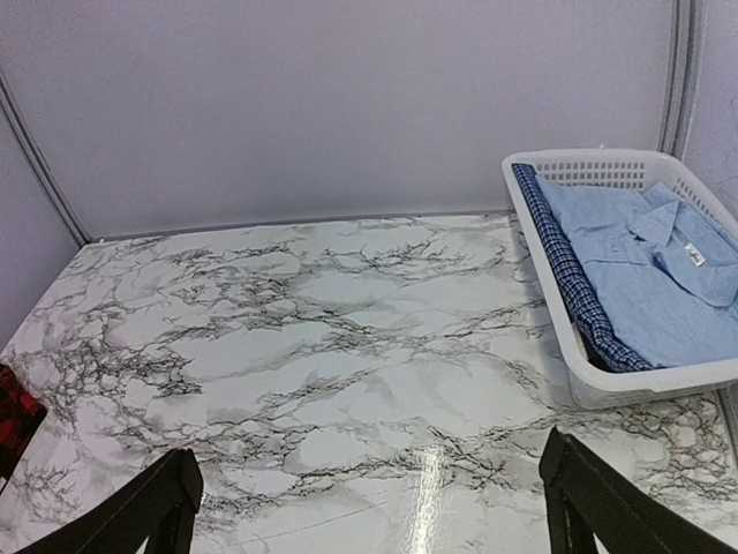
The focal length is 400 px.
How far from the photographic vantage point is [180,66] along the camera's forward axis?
0.508 meters

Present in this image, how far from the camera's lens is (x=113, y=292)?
2.004ft

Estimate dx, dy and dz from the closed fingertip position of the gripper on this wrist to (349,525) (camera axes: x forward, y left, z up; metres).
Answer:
(0.190, 0.009, -0.156)

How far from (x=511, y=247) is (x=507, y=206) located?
0.106 meters

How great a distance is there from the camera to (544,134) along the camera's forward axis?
0.487m

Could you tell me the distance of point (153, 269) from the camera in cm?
63.3

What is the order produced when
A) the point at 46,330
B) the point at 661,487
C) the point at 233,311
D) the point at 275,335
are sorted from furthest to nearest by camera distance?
the point at 46,330 → the point at 233,311 → the point at 275,335 → the point at 661,487

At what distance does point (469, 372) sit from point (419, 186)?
0.312 m

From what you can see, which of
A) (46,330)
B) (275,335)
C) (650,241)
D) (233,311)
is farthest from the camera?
(46,330)

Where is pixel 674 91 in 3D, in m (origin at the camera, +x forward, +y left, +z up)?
(0.377, -0.422, 0.244)

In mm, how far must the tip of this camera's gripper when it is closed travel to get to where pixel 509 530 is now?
249

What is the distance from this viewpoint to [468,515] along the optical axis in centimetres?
27.1

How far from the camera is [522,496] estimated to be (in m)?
0.272

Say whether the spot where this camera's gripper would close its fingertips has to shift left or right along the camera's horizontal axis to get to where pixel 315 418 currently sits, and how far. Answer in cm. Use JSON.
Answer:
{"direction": "left", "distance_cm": 4.4}

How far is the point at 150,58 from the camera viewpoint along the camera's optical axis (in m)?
0.502

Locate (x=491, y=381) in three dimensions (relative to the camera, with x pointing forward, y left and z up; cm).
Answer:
(36.2, -12.8, -10.4)

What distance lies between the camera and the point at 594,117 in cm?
45.2

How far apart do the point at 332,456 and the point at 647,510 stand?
0.317 meters

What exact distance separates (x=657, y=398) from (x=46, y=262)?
1110 millimetres

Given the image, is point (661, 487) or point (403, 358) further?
point (403, 358)

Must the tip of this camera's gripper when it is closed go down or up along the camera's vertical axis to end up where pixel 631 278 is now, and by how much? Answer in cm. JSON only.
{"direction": "up", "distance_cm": 4.7}

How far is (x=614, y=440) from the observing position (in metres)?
0.283

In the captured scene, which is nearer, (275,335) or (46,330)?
(275,335)

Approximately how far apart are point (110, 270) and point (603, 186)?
0.853 m

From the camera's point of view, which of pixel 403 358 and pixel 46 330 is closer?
pixel 403 358

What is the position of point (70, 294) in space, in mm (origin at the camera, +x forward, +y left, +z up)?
(638, 567, -41)

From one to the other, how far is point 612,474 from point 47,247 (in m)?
1.039
